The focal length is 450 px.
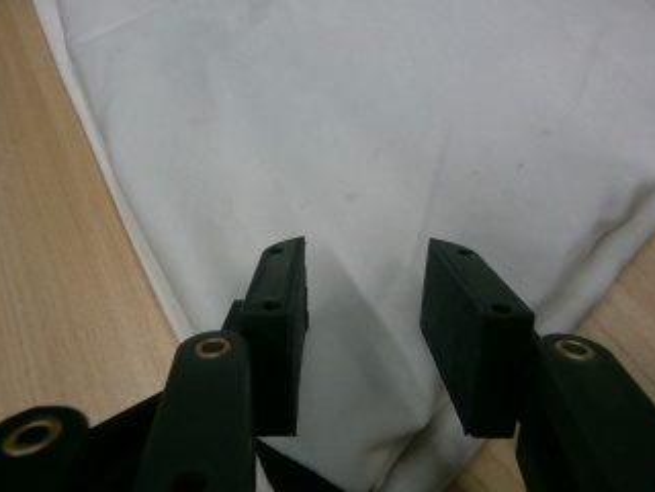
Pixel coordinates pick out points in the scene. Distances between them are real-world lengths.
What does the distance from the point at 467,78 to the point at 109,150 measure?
5.02 inches

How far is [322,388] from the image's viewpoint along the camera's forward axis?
9.1cm

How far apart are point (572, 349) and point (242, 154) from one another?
0.367 feet

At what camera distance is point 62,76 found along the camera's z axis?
0.641ft

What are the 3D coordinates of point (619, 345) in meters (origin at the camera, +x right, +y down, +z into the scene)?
(0.071, 0.024, 0.108)

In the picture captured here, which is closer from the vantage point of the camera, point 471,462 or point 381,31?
point 471,462

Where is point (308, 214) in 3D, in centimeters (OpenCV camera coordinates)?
(-0.5, -0.9, 12.1)

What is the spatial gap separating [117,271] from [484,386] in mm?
118

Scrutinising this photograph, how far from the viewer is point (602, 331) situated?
10.9cm

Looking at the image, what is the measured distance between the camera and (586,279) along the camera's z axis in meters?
0.106

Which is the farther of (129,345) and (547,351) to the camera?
(129,345)

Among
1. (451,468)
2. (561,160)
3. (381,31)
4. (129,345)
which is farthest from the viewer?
(381,31)

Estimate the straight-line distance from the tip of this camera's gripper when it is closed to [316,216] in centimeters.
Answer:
2.0

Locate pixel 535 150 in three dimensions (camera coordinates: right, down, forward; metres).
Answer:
(0.052, -0.024, 0.112)

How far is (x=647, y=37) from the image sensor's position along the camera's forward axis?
14.8cm

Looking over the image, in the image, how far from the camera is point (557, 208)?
0.101 m

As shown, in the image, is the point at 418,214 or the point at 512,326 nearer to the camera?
the point at 512,326

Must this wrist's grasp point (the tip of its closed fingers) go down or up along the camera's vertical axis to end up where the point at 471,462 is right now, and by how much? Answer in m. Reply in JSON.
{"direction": "down", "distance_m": 0.037}

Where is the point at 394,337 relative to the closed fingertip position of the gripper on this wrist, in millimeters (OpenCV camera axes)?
(6, 13, -18)

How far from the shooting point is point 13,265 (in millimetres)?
150

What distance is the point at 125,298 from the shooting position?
136 millimetres

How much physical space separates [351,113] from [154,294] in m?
0.083

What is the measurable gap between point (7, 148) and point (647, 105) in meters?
0.223

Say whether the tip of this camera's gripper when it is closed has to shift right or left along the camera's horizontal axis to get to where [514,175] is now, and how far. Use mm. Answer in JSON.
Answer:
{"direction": "right", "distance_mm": 38}

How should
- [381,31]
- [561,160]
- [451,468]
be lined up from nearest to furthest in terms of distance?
1. [451,468]
2. [561,160]
3. [381,31]

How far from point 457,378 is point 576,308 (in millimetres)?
42

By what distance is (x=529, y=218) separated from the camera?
0.101 metres
